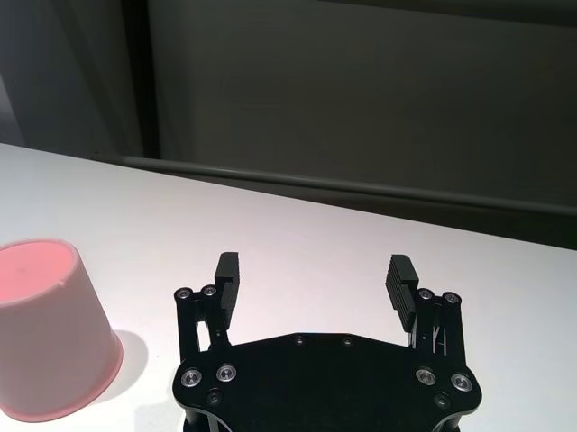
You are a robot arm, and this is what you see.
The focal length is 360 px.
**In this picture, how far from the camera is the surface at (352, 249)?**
0.350 metres

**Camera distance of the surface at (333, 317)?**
0.275 metres

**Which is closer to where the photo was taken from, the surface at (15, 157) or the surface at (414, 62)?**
the surface at (15, 157)

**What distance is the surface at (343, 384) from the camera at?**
0.102 metres

